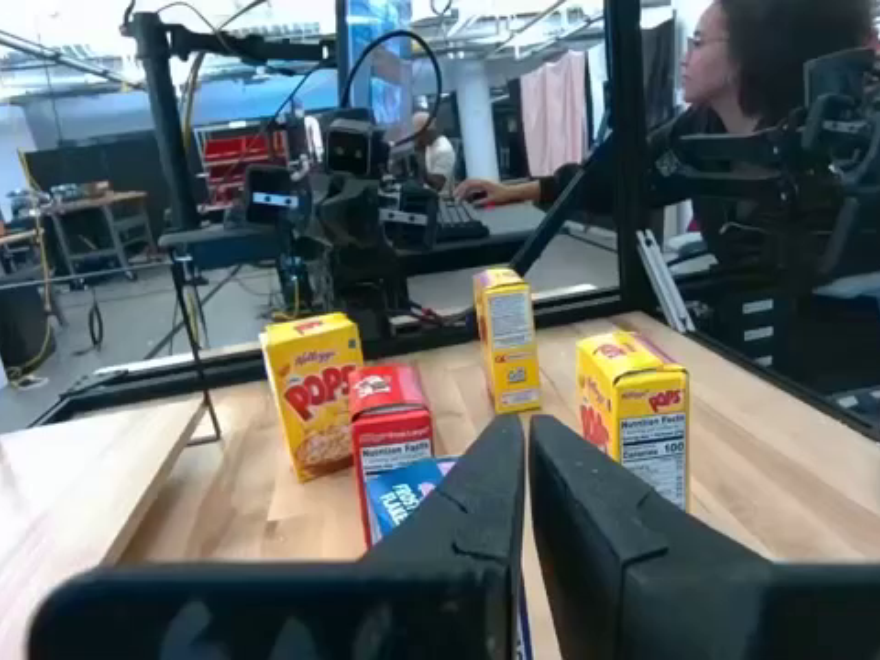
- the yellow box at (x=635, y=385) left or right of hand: right
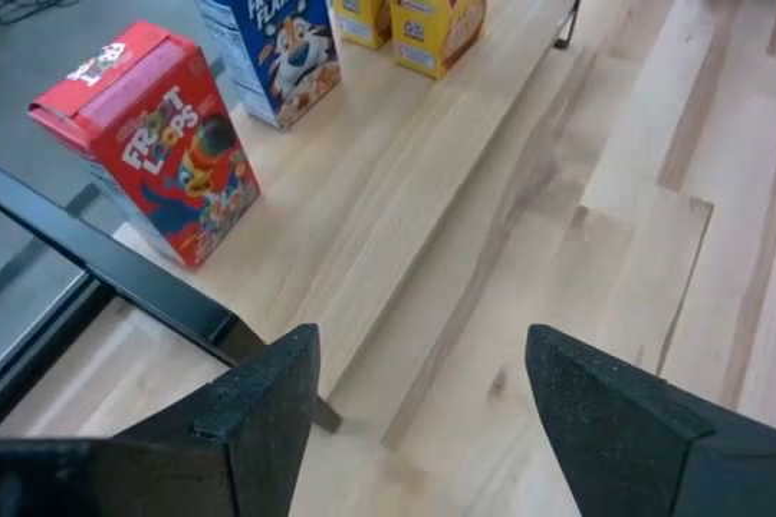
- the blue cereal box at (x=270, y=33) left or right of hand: left
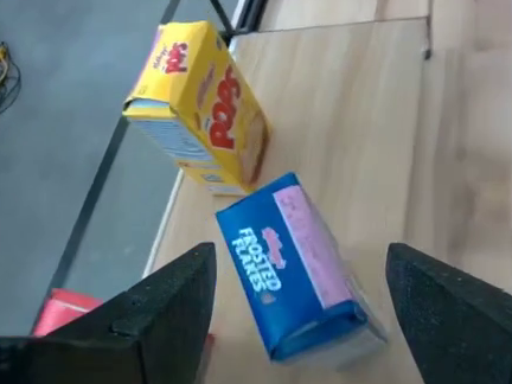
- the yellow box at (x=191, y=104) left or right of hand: left
